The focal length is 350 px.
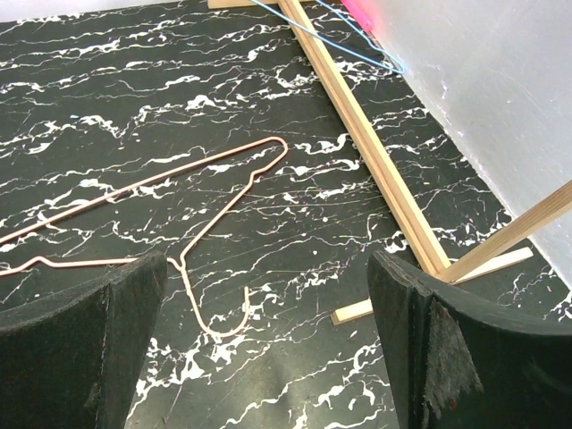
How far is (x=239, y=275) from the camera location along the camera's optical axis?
402mm

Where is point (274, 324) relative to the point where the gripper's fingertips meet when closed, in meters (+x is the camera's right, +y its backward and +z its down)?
(-0.005, -0.230, 0.099)

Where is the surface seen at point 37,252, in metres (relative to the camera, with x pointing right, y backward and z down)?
(-0.277, -0.387, 0.039)

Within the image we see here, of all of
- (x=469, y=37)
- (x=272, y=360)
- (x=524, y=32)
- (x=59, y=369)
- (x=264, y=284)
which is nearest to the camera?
(x=59, y=369)

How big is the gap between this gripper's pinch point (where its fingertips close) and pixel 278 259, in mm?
269

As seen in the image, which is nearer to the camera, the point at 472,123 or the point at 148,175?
the point at 148,175

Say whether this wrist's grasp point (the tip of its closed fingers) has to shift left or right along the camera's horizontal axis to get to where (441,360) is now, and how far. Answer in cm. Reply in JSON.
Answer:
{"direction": "right", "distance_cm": 4.6}

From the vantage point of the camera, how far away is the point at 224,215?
1.431 feet

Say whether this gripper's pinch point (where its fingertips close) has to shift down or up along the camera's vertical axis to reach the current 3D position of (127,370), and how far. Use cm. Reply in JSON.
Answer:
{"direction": "down", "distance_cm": 3.1}

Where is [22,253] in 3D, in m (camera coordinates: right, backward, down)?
(-0.292, -0.384, 0.039)

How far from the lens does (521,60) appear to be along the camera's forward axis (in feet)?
1.45

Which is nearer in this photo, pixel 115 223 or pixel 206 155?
pixel 115 223

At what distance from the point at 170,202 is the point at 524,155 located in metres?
0.47

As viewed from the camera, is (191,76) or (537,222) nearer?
(537,222)

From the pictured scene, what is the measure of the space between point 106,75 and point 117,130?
0.369 ft

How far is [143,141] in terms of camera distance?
18.73 inches

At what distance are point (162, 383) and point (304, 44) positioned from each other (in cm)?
54.3

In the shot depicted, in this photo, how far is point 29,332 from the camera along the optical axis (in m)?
0.07

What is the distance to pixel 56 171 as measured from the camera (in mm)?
438

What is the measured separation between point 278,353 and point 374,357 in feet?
0.34

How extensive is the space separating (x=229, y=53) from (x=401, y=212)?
38.6cm

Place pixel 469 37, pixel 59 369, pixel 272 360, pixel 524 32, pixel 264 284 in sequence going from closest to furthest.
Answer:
1. pixel 59 369
2. pixel 272 360
3. pixel 264 284
4. pixel 524 32
5. pixel 469 37

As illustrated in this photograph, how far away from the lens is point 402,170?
507 millimetres

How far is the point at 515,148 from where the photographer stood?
0.47 meters

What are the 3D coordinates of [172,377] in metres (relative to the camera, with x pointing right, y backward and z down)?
(-0.113, -0.343, 0.157)

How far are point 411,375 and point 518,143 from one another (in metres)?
0.48

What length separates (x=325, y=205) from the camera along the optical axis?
462mm
